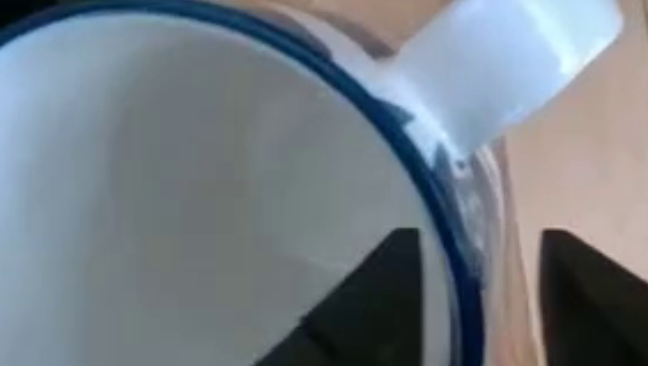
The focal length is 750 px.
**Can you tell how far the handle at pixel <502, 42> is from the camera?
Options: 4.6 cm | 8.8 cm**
8.8 cm

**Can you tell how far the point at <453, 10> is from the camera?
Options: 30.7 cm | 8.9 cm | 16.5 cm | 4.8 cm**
8.9 cm

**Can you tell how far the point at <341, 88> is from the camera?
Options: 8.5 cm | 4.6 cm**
8.5 cm

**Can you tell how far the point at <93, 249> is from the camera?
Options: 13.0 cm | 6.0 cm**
13.0 cm

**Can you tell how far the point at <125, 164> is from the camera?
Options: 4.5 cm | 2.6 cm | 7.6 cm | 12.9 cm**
12.9 cm

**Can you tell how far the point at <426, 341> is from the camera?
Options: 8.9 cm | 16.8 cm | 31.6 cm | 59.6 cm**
8.9 cm

